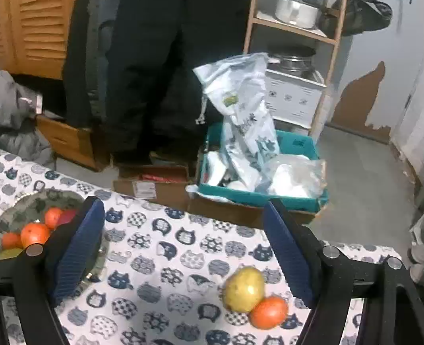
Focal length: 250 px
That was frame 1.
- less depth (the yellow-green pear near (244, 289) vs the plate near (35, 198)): yellow-green pear
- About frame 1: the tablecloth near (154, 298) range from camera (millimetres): 361
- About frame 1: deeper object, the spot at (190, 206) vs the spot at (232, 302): spot at (190, 206)
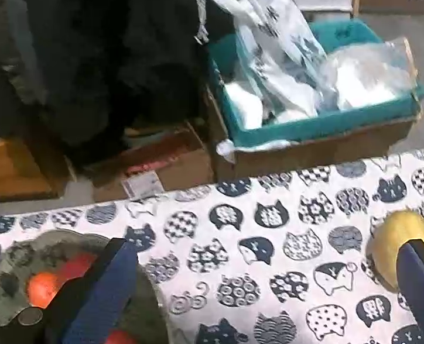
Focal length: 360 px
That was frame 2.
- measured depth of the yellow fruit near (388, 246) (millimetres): 307
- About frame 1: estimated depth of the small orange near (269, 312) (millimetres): 336
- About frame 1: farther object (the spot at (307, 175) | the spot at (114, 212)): spot at (307, 175)
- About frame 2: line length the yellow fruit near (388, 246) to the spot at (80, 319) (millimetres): 303
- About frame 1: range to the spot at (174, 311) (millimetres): 357
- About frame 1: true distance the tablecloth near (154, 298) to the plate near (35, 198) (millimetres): 334
